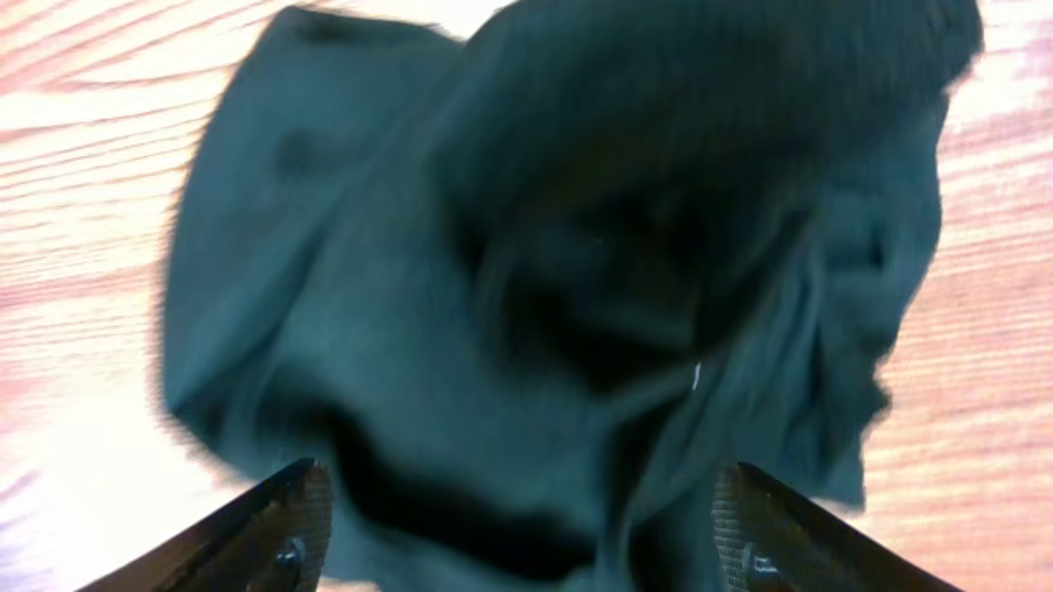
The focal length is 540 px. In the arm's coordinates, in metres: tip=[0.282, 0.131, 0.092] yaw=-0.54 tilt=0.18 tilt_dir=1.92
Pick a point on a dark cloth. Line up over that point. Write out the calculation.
Dark cloth: at (553, 247)
Spot straight below the gripper: (561, 310)
Offset right in the picture ≈ -0.003 m
Offset up in the picture ≈ 0.021 m
Picture right, in the arm's axes = (cos(yaw), sin(yaw)) = (cos(-0.54), sin(-0.54)) = (0.858, -0.514)
Picture up, in the arm's axes = (-sin(yaw), cos(yaw)) = (0.514, 0.858)
Move = offset right * picture right + offset up * picture up = -0.003 * (0.858, -0.514) + 0.021 * (0.514, 0.858) = (0.008, 0.020) m
Goal = tip + move = (0.282, 0.131) + (0.008, 0.020) = (0.290, 0.151) m
Distance to move = sqrt(0.008^2 + 0.020^2) = 0.022 m
Already lined up (within 0.02 m)? 0.022 >= 0.02, so no
